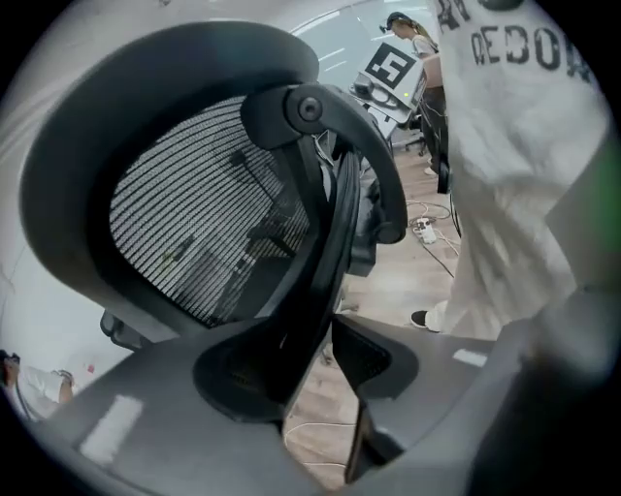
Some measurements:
Q: Camera distance of the point at 401,255? Answer in centimetres. Number only.
A: 104
Q: Which is nearest the camera out of the point at 408,148 and the point at 373,275?
A: point at 373,275
Q: Say the depth of the point at 414,198. Answer in centimetres. Number only.
A: 129
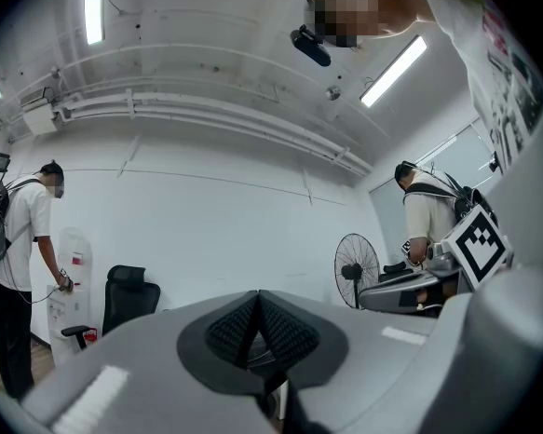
Q: Camera distance of the point at 252,250? Answer in centimetres. Number only.
A: 148
Q: Which is nearest the camera out of the point at 193,276 and the point at 251,223?
A: point at 193,276
Q: Say the depth of the point at 135,172. Answer in centimetres. Number only.
A: 121
